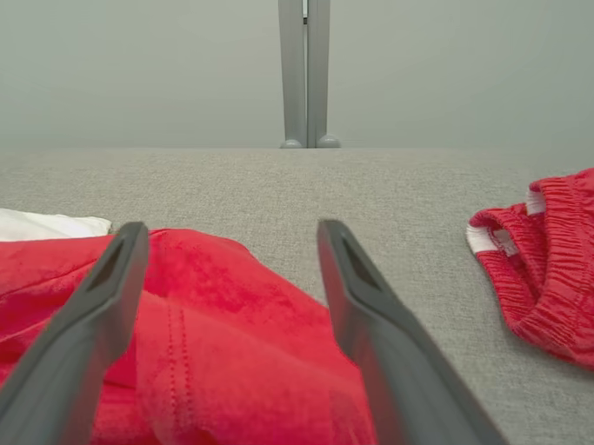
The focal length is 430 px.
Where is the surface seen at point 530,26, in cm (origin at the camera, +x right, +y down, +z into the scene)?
(27.7, -23.6, 55.4)

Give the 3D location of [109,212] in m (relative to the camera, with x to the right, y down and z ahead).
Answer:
(-0.145, -0.007, 0.316)

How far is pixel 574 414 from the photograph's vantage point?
7.77 inches

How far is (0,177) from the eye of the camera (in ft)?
1.235

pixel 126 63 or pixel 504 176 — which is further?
pixel 126 63

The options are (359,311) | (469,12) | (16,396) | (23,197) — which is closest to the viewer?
(16,396)

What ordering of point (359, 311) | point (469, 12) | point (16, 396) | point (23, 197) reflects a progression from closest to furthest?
point (16, 396) → point (359, 311) → point (23, 197) → point (469, 12)

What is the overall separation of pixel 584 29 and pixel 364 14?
0.824 ft

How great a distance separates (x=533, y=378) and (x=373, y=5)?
19.51 inches

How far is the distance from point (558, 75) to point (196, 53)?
47.3 cm

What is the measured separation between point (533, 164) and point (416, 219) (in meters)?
0.135

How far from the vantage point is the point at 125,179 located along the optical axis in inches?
14.27

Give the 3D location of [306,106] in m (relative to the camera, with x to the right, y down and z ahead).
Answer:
(0.014, -0.174, 0.650)

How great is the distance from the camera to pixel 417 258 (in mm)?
271

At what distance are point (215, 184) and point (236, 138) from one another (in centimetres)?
35.5

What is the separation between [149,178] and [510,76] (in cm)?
48.2

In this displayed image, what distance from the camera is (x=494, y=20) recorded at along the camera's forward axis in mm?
556

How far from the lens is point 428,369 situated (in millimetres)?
74

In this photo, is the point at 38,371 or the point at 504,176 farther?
the point at 504,176

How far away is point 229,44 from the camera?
60.9 centimetres

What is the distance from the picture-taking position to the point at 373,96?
0.636m

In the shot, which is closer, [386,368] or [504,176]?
[386,368]

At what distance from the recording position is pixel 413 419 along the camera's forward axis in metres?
0.068
